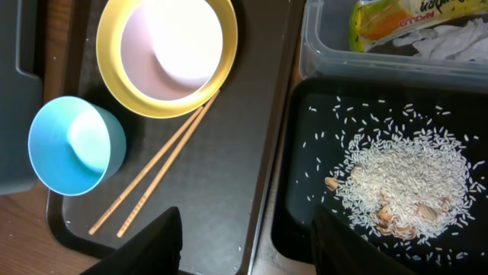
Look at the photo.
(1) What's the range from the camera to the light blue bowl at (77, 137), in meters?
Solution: 0.346 meters
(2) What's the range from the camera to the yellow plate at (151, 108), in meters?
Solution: 0.311 meters
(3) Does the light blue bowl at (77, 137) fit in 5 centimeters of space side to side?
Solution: nope
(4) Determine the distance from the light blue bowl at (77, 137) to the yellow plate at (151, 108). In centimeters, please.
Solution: 12.9 centimeters
